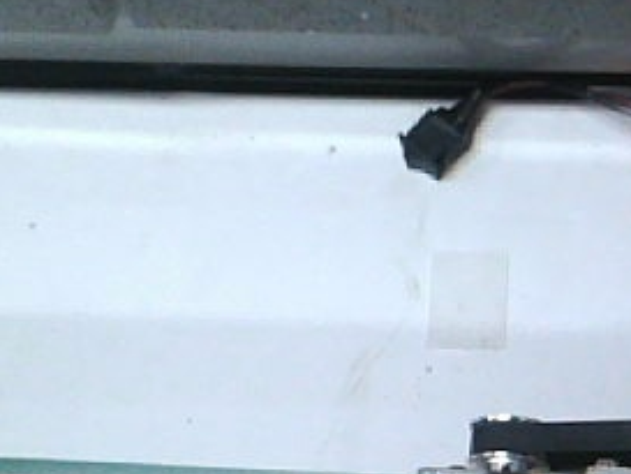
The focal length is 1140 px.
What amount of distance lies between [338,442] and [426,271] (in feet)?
0.245

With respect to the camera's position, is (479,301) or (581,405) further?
(479,301)

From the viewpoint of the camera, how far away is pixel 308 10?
1.370ft

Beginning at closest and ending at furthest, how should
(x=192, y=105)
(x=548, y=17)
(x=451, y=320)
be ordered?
(x=548, y=17)
(x=451, y=320)
(x=192, y=105)

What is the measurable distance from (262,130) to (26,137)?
10.2 cm

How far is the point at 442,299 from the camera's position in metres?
0.435

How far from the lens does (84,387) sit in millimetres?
450

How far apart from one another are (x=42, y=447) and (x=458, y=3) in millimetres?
225

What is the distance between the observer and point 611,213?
43.5cm

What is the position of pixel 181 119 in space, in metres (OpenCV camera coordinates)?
(-0.056, -0.050, 0.497)

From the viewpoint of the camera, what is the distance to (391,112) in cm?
47.7

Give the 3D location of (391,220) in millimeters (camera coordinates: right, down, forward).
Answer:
(30, -6, 454)

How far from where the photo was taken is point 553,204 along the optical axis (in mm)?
442

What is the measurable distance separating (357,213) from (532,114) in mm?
83

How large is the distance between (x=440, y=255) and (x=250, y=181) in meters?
0.087

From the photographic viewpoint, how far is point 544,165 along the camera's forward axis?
0.450m

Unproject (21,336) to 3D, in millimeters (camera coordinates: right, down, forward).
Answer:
(-113, 39, 466)

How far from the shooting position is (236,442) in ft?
1.400

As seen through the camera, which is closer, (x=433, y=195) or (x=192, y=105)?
(x=433, y=195)

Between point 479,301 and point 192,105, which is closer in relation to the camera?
point 479,301

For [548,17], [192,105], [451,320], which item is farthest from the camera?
[192,105]

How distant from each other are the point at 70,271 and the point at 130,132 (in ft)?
0.216

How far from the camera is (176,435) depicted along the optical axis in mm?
433
